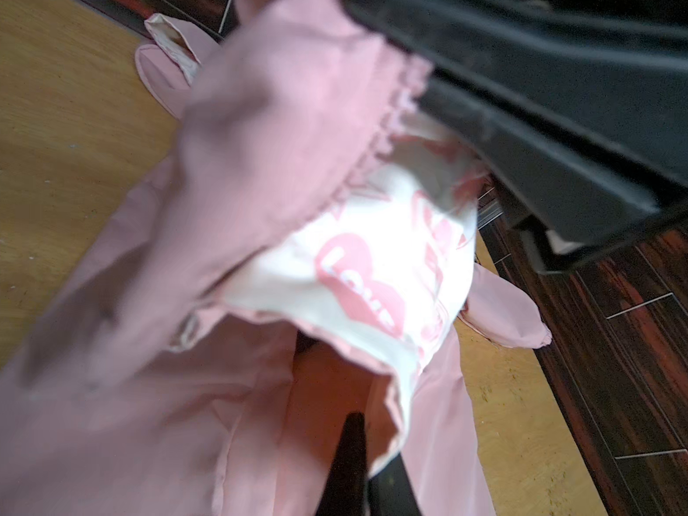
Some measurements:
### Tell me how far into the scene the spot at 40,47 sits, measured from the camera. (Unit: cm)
approx. 30.1 centimeters

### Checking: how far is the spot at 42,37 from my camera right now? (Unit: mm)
approx. 307 millimeters

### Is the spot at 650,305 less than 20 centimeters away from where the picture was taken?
no

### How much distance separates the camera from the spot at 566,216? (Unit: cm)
approx. 6.8 centimeters

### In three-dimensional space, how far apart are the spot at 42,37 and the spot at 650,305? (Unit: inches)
approx. 37.3 inches

